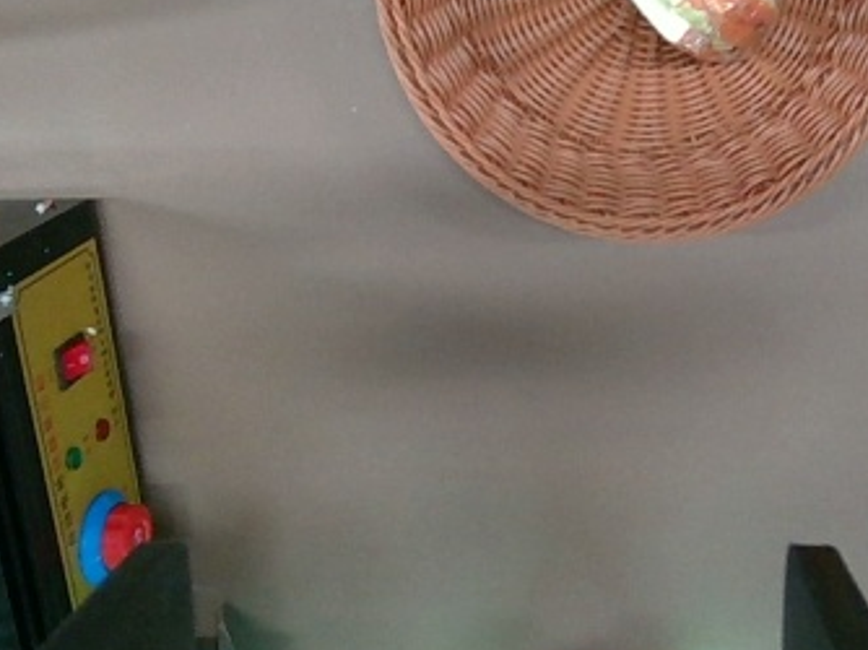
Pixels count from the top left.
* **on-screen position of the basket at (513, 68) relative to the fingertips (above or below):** above
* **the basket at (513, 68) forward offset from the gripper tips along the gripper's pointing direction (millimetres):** 442
